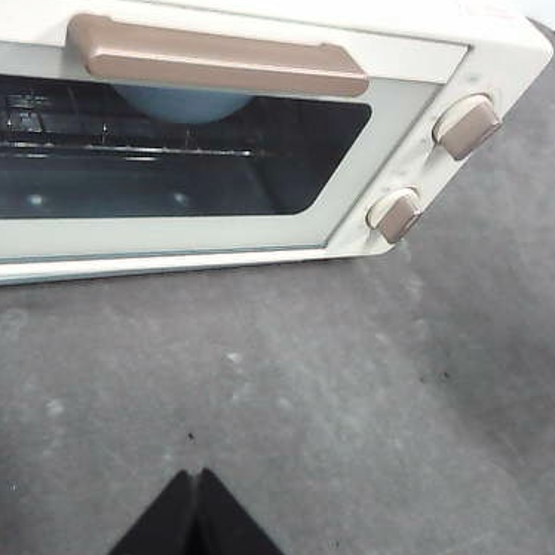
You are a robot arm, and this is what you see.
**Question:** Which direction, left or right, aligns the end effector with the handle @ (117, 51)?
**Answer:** left

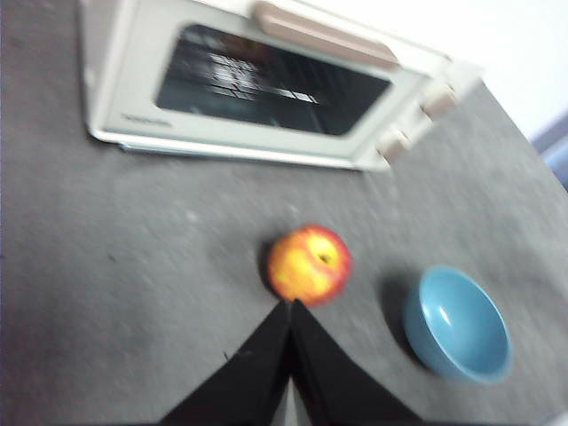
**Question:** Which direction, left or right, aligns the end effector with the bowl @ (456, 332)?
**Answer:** right

